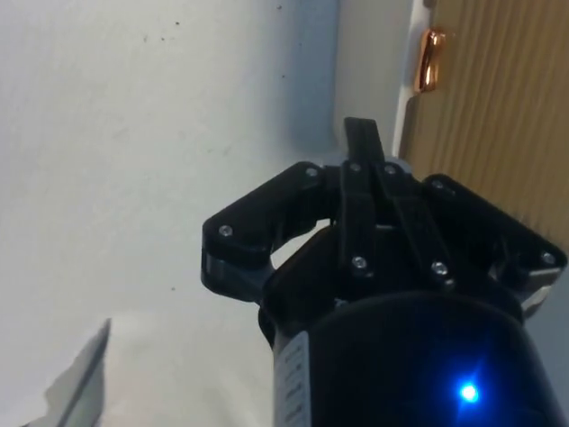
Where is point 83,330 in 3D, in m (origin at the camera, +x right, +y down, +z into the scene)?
(-0.207, 0.120, 0.566)

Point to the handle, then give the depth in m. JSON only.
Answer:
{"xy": [431, 59], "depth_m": 0.371}

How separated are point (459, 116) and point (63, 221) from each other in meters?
0.345

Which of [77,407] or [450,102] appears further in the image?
[77,407]

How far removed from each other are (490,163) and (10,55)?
351mm

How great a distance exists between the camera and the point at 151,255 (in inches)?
21.73

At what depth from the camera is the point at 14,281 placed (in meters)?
0.506

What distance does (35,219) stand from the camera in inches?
18.94

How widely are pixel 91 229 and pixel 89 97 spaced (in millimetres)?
127

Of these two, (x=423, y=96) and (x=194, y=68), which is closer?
(x=423, y=96)

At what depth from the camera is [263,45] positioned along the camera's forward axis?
1.577ft

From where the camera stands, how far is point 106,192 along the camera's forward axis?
0.495 m

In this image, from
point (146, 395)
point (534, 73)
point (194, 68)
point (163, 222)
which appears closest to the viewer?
point (534, 73)

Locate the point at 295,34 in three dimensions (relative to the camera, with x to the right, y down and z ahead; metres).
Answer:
(0.010, -0.157, 0.487)

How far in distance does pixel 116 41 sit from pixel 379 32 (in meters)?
0.202

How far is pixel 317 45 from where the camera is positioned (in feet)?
1.643

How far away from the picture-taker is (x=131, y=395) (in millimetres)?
644

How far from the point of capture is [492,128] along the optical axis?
362mm
